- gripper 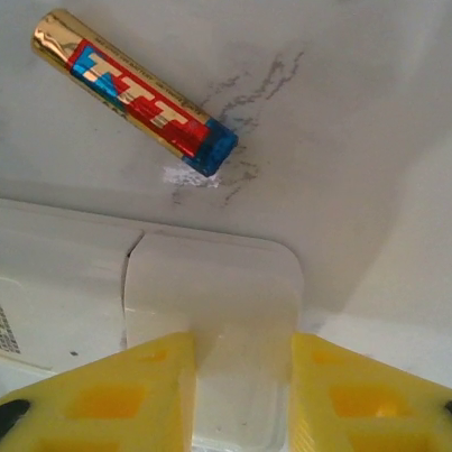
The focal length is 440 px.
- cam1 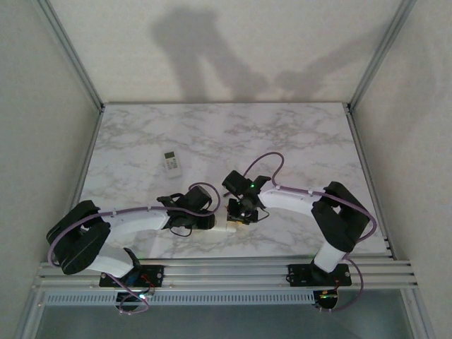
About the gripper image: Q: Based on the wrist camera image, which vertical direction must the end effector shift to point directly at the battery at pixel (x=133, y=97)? up
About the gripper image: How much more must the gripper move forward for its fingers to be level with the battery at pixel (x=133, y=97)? 0.010m
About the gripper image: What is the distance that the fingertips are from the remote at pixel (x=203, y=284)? 0.019m
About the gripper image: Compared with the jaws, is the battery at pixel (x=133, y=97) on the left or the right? left
